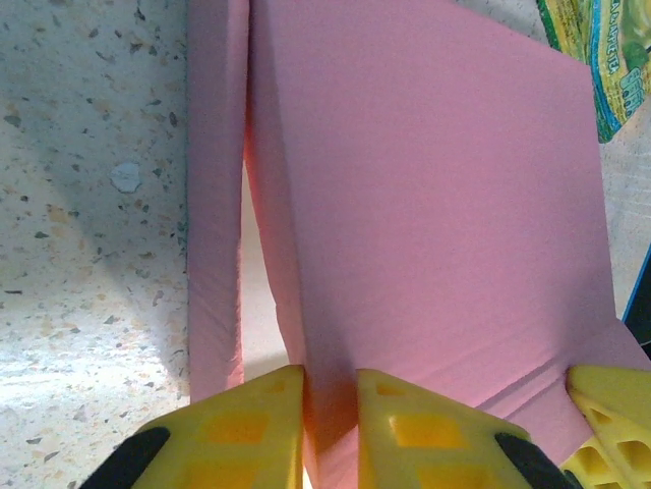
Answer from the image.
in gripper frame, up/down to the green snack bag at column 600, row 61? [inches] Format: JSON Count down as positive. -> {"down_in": -2.5}
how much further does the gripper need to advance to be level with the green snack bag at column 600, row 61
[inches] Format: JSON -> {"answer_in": 7.2}
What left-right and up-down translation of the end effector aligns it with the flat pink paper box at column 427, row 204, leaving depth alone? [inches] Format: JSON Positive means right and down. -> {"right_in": 1.1, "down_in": -1.2}
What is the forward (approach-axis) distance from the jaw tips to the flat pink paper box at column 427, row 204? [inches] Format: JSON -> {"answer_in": 1.7}
